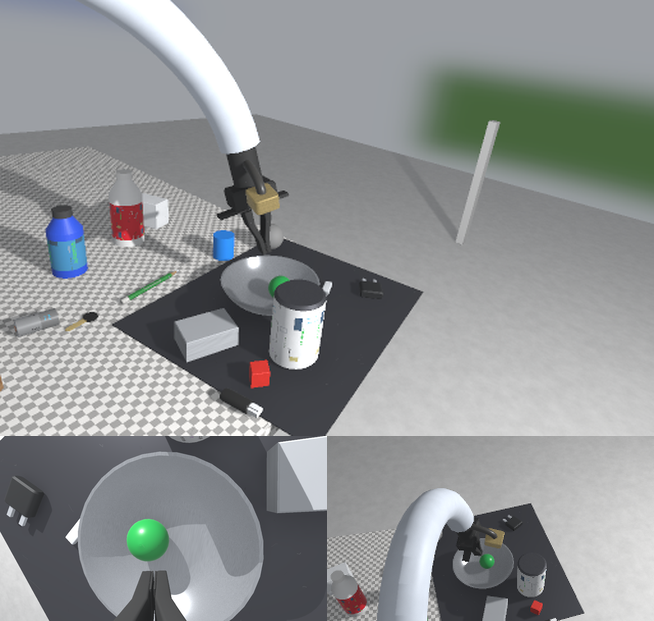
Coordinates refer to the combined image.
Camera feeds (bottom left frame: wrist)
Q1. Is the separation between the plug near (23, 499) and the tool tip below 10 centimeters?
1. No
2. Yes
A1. 1. No

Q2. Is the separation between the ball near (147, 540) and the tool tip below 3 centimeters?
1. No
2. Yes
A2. 1. No

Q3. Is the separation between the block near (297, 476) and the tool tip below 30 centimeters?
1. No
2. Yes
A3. 2. Yes

